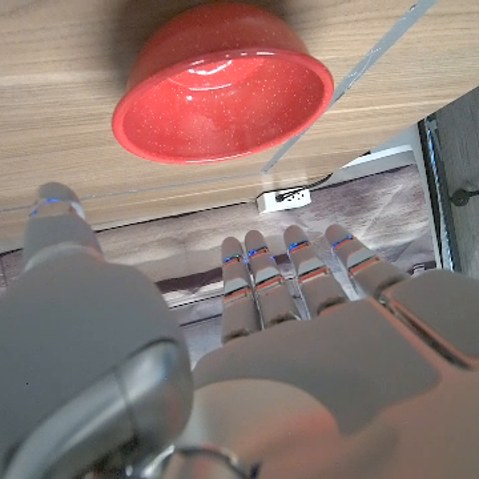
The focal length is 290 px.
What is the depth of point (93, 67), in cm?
22.2
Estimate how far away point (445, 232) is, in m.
1.78
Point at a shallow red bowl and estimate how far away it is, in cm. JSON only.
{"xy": [221, 84], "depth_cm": 26.7}
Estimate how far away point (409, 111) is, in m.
0.44
